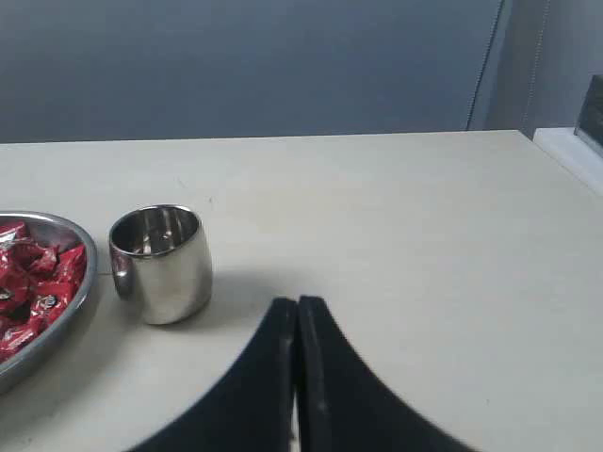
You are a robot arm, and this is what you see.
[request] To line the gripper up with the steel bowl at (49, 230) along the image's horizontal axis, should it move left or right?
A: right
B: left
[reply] B
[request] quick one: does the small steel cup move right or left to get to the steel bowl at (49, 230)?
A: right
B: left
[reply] B
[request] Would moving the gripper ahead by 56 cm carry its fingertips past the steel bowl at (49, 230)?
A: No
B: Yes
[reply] B
